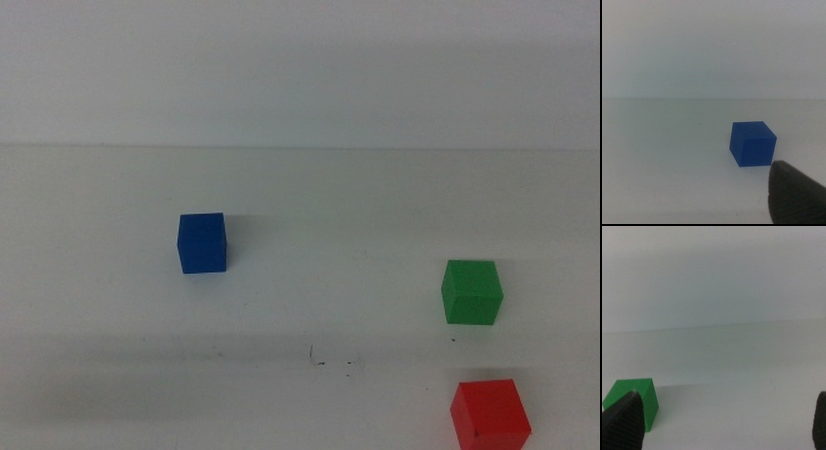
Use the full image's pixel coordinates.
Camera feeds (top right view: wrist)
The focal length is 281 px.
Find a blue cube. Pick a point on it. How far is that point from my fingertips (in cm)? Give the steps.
Where the fingertips would meet: at (682, 185), depth: about 11.9 cm
Blue cube: at (752, 144), depth: about 41.3 cm
Ahead = object depth - fingertip depth = 41.3 - 11.9 = 29.4 cm
Right of the fingertips: about 11.3 cm
Down from the fingertips: about 1.7 cm
Total distance = sqrt(ahead^2 + right^2 + down^2) = sqrt(29.4^2 + 11.3^2 + 1.7^2) = 31.5 cm
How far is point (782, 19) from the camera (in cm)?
57.7
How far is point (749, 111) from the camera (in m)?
0.605
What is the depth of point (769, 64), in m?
0.621
